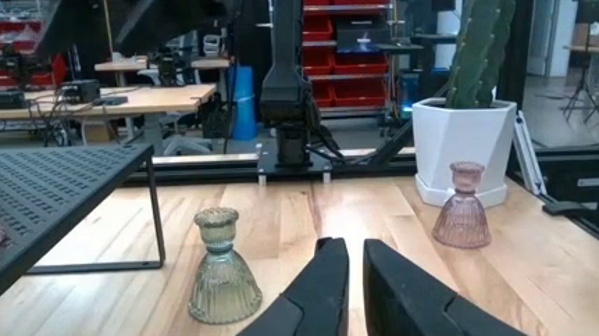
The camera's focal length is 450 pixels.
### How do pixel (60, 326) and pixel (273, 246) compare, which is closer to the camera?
pixel (60, 326)

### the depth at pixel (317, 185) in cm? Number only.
74.3

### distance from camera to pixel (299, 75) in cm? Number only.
71.3

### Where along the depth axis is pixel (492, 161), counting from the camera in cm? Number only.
60.0

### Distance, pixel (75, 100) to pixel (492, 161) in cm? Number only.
210.4

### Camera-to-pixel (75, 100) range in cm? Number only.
219.9

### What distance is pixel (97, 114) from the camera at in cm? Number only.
210.7

